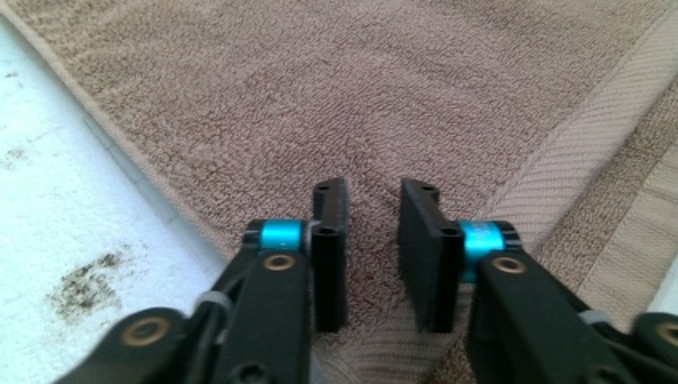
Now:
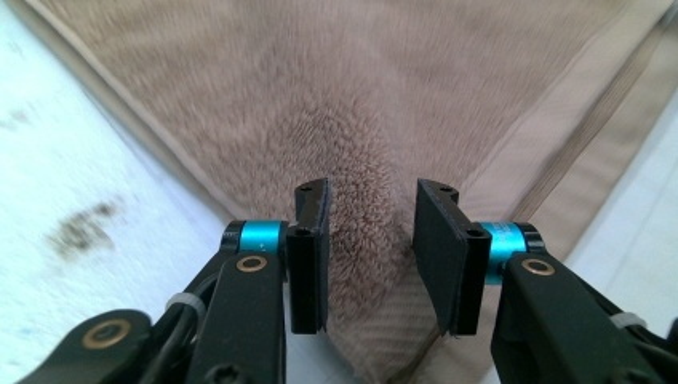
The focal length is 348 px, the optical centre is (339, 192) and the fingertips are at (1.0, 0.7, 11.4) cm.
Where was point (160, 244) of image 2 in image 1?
[171, 299]
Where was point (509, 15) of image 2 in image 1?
[547, 7]
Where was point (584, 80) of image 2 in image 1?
[636, 82]
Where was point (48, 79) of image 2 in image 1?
[47, 109]
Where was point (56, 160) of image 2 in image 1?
[57, 203]
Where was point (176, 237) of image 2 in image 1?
[189, 291]
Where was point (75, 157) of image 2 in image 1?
[77, 199]
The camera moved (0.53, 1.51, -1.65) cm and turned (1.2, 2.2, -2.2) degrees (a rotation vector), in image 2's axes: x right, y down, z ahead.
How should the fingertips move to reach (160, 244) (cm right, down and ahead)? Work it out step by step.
Same point in image 1: (171, 299)
Lens distortion: small
Corrected for the turn = (171, 299) rotated by (-1.2, -2.2, 2.2) degrees = (149, 302)
Shift in y = 302 - 244 = 58 px
Pixels from centre = 302 - 192 = 110 px
Depth = (focal length * move down - pixels from centre * move ahead) / shift = (348 * 1.51 - 110 * (-1.65)) / 58 = (525.48 - (-181.5)) / 58 = 706.98 / 58 = 12.2 cm
Right of the camera = (x - centre x) * depth / focal length = (160 - 339) * 12.2 / 348 = -6.3 cm
Down from the camera = (y - centre y) * depth / focal length = (244 - 192) * 12.2 / 348 = 1.8 cm
Offset = (right, down, depth) - fingertips = (-6.3, 1.8, 12.2) - (1.0, 0.7, 11.4) = (-7.3, 1.1, 0.8) cm
Is that point where the fingertips would close? no
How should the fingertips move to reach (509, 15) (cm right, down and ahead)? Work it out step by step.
Same point in image 1: (547, 7)
Lens distortion: small
Corrected for the turn = (547, 7) rotated by (-1.2, -2.2, 2.2) degrees = (534, 28)
Shift in x = 534 - 509 = 25 px
Pixels from centre = 534 - 339 = 195 px
Depth = (focal length * move right - pixels from centre * move ahead) / shift = (348 * 0.53 - 195 * (-1.65)) / 25 = (184.44 - (-321.75)) / 25 = 506.19 / 25 = 20.2 cm
Right of the camera ~ 10.0 cm
Down from the camera ~ -10.4 cm
Offset = (right, down, depth) - fingertips = (10.0, -10.4, 20.2) - (1.0, 0.7, 11.4) = (9.0, -11.1, 8.8) cm
Is that point where the fingertips would close? no
